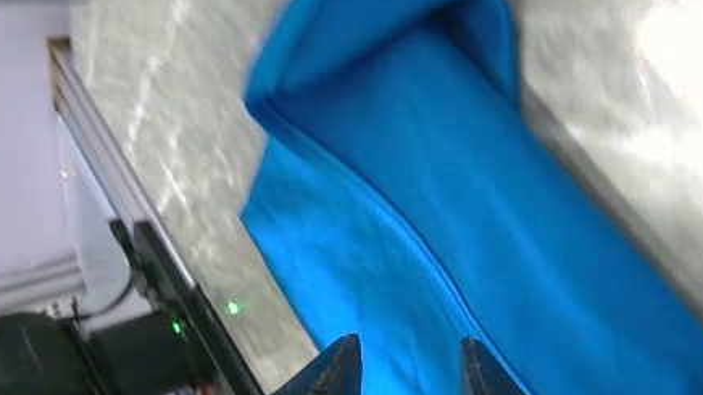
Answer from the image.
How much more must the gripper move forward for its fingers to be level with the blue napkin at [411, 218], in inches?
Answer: 2.9 inches
